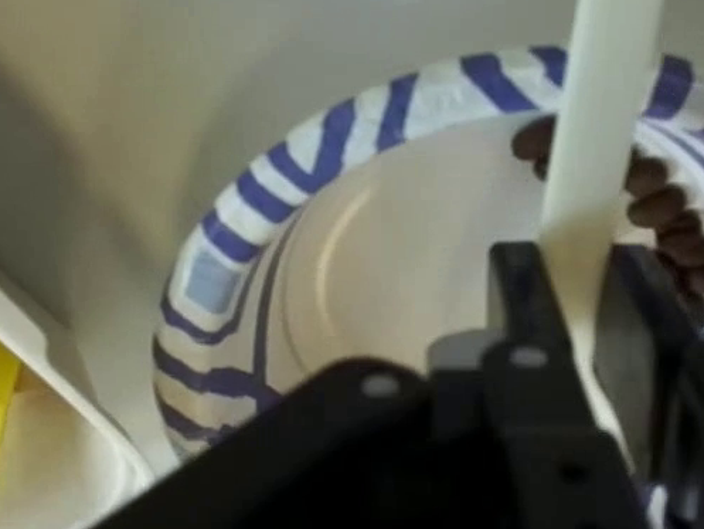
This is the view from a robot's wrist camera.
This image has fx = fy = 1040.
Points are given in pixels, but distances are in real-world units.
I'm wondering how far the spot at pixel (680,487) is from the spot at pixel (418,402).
1.5 in

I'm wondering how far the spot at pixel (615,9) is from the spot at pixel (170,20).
3.6 in

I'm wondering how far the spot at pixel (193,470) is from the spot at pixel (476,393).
1.5 in

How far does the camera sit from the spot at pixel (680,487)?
5.2 in

